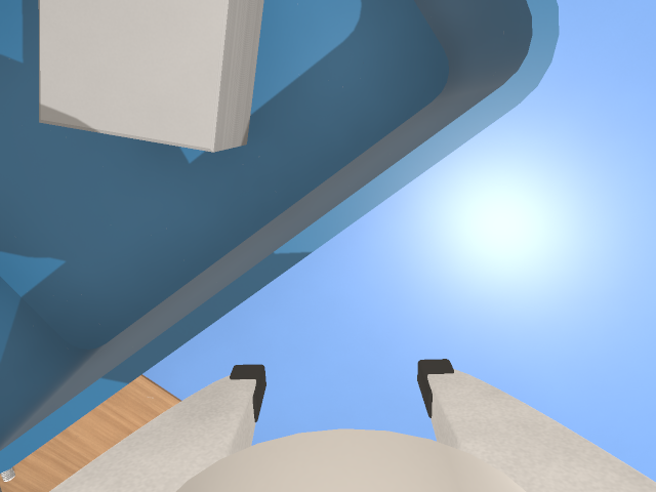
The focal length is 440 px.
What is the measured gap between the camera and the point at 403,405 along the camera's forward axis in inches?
9.70

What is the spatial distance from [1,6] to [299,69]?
13.0 cm

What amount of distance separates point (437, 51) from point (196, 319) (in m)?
0.152

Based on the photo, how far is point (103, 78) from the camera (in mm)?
133

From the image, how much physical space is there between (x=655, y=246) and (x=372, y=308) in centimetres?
14.8

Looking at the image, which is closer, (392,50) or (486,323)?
(392,50)

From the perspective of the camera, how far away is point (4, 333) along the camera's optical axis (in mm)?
201

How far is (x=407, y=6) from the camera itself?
0.189 metres

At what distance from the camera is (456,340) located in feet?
0.775

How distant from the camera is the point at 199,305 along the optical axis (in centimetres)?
13.8

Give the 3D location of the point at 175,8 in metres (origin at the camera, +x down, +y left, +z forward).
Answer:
(-0.070, 0.045, 0.128)

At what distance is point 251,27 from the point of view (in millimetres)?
169

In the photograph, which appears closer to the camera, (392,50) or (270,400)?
(392,50)

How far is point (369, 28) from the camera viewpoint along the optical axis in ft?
0.626

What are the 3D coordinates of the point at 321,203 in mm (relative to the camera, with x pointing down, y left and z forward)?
(-15, 2, 155)

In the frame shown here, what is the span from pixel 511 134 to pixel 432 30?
62 millimetres

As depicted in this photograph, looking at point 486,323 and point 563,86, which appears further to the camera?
point 486,323
